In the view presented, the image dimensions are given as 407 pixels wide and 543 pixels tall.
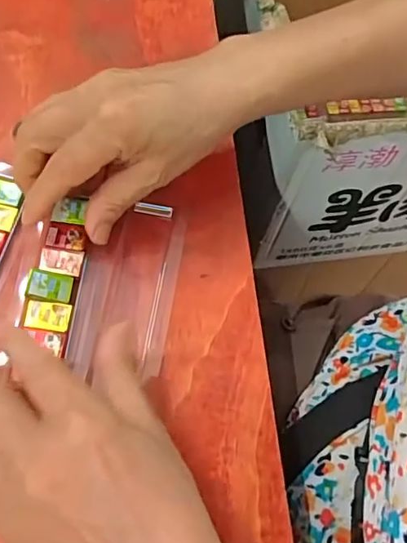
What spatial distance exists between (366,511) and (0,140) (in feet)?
1.028

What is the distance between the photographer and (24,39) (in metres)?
0.366

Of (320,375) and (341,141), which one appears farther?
(341,141)

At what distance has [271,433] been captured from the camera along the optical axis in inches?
11.24

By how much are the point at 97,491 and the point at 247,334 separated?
13.7 cm

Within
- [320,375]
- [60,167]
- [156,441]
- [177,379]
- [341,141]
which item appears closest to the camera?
[156,441]

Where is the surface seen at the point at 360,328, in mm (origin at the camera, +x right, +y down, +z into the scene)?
(110, 40, 379)

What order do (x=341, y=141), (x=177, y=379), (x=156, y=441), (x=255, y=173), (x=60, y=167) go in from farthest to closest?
(x=255, y=173)
(x=341, y=141)
(x=177, y=379)
(x=60, y=167)
(x=156, y=441)

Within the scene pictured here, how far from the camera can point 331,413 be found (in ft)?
1.133

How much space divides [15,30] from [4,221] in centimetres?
16.3

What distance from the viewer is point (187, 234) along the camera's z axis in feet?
1.047

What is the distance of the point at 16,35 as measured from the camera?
1.202 ft

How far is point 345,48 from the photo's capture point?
0.286 m

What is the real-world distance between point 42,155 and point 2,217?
0.057 metres

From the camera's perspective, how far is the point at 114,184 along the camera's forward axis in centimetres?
28.0

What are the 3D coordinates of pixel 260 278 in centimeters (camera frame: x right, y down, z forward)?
(8.2, 1.0, 76.9)

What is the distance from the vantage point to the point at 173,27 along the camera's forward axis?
380mm

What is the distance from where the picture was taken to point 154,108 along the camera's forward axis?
25.6 cm

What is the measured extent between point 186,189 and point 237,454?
0.527ft

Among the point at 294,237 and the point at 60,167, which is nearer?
the point at 60,167

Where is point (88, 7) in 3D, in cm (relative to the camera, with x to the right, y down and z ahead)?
(-8.9, -20.2, 38.1)

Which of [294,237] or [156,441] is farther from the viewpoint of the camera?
[294,237]

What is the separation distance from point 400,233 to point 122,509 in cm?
54.1
